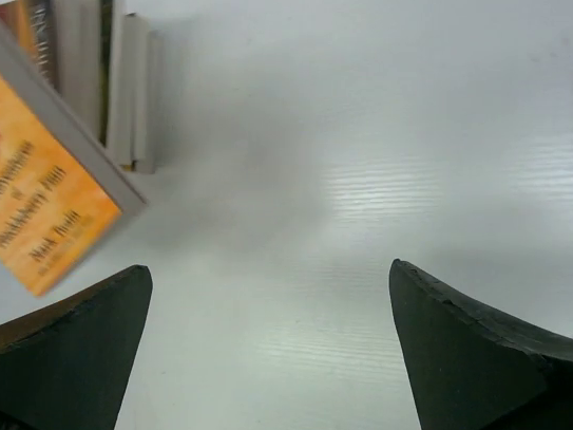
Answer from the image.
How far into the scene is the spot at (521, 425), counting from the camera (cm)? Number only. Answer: 6.7
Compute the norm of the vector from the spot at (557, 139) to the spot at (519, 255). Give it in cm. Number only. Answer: 7.8
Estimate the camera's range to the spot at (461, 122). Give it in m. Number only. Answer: 0.297
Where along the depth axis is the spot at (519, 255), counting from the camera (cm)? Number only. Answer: 28.0
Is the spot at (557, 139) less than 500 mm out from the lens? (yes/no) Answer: yes
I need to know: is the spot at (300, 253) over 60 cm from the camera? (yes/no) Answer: no
